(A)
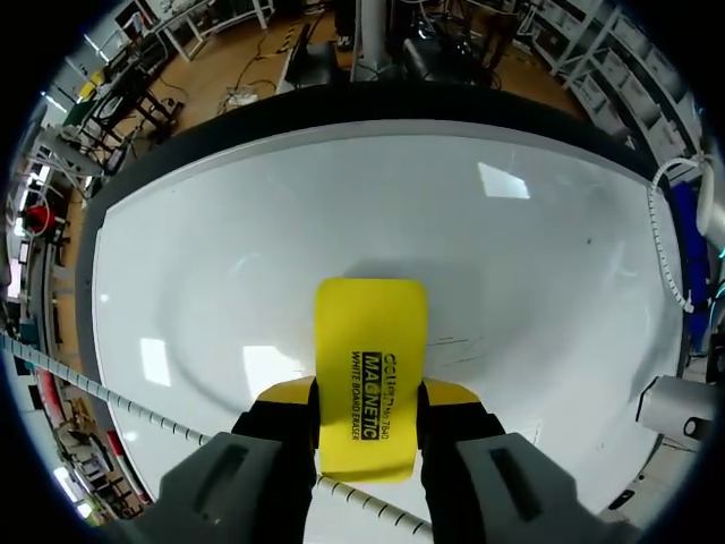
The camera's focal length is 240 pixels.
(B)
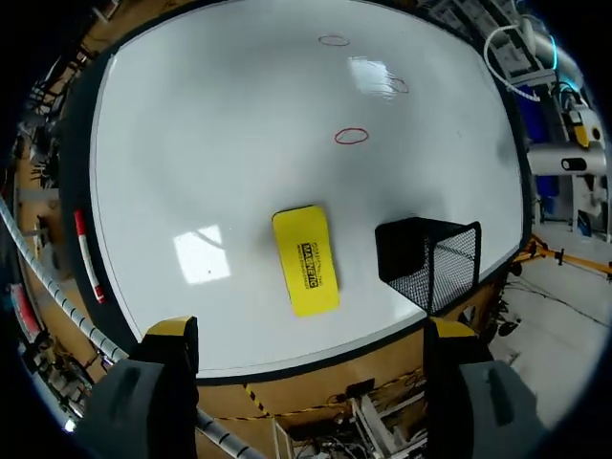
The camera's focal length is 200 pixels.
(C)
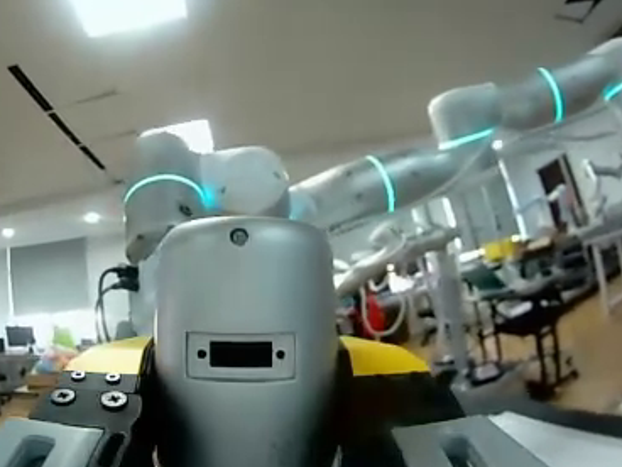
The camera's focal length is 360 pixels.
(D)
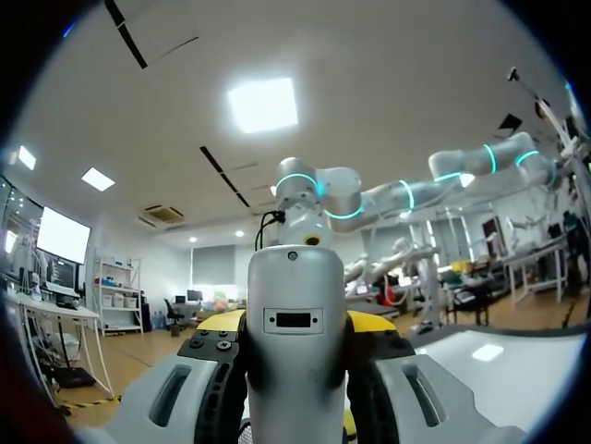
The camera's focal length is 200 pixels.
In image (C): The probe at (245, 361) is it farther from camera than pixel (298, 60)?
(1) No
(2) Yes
(1)
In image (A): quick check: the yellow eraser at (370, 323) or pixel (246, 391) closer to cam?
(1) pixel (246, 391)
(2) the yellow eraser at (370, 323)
(2)
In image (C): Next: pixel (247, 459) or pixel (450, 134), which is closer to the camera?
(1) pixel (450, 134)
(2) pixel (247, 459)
(2)
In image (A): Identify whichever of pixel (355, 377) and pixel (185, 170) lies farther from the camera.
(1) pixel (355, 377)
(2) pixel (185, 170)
(2)
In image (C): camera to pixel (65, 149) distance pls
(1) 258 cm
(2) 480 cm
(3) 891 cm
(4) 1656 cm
(1)
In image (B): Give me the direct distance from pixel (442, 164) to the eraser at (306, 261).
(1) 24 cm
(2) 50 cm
(1)
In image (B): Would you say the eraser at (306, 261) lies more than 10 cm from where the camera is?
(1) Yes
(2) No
(1)
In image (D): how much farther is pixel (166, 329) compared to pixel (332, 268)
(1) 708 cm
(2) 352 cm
(2)
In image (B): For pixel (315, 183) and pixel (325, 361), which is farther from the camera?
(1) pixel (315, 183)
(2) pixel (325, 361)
(2)
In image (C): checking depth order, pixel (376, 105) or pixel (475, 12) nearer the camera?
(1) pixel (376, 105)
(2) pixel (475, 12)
(2)
